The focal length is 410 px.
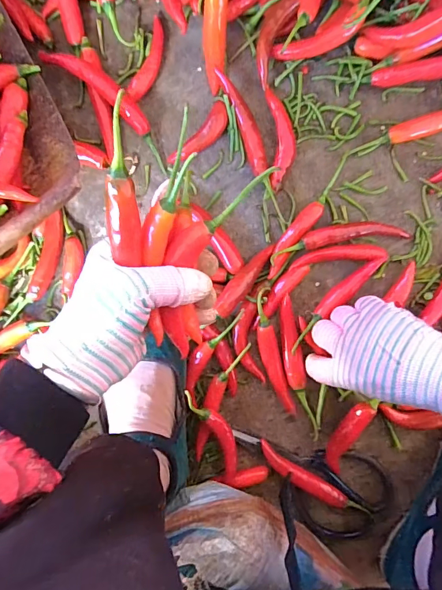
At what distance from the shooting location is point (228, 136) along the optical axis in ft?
1.33

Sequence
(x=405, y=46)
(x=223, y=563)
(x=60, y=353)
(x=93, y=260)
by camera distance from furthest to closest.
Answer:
(x=405, y=46), (x=223, y=563), (x=93, y=260), (x=60, y=353)

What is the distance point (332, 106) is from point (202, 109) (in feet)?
0.42

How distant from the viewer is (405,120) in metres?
0.41

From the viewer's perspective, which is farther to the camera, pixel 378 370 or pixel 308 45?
pixel 308 45

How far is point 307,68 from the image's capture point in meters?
0.40

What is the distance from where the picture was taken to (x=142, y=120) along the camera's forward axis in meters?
0.39

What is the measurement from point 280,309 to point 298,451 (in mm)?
161

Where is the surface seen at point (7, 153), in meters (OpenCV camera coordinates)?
(-0.173, -0.115, 0.333)

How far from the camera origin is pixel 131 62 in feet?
1.31

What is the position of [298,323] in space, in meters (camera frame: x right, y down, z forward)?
(0.078, 0.029, 0.414)

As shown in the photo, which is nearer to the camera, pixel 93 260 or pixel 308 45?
pixel 93 260

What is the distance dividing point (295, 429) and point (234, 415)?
0.07 m

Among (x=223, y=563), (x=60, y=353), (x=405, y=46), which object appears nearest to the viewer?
(x=60, y=353)

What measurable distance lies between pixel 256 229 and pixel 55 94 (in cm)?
24.0

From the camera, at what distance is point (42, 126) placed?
36.2 cm

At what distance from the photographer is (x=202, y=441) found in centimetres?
43.0

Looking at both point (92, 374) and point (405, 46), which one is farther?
point (405, 46)

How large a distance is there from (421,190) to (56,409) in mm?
385

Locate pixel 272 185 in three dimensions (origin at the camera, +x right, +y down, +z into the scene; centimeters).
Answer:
(5.0, -10.7, 40.0)

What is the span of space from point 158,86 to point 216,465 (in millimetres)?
399

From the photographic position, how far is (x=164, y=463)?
1.238 feet

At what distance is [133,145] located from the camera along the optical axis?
41.1cm
